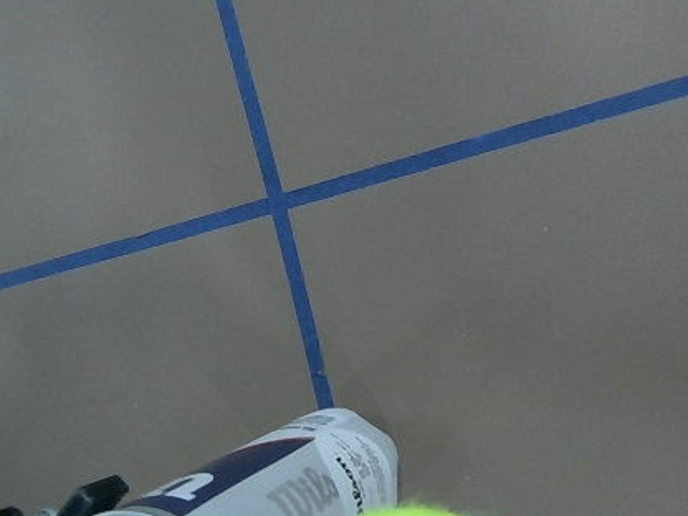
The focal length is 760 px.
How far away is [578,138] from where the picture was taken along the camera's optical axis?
15.83 inches

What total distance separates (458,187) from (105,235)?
0.229 meters

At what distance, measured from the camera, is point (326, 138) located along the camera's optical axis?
0.444 m

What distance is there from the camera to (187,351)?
478mm

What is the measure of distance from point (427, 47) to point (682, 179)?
152mm

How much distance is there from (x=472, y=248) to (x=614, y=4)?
14.6 cm

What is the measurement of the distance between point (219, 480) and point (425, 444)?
0.174 meters

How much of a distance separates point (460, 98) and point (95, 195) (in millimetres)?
240

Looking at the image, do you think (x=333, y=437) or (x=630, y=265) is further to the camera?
(x=630, y=265)

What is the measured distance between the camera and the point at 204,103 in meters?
0.467

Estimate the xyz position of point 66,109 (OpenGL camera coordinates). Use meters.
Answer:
(-0.179, 0.096, -0.497)

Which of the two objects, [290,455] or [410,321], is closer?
[290,455]

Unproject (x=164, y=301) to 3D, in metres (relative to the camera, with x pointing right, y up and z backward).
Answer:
(-0.113, -0.028, -0.481)

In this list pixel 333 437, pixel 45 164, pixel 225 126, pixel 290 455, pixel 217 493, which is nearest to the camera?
pixel 217 493

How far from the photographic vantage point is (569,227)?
40.5 cm

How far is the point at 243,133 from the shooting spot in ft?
1.509

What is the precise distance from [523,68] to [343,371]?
0.197 m

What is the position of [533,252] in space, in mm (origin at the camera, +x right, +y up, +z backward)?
(102, 3, -411)

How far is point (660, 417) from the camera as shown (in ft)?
1.297

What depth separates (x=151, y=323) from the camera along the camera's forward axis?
19.09 inches

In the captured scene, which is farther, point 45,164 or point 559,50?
point 45,164

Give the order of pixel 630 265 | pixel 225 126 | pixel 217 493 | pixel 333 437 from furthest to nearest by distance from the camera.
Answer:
1. pixel 225 126
2. pixel 630 265
3. pixel 333 437
4. pixel 217 493

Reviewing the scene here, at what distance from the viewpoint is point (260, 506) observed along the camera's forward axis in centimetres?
28.3
